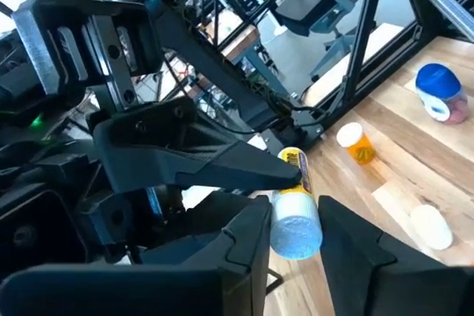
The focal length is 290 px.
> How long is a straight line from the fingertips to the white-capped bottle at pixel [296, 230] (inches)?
0.5 inches
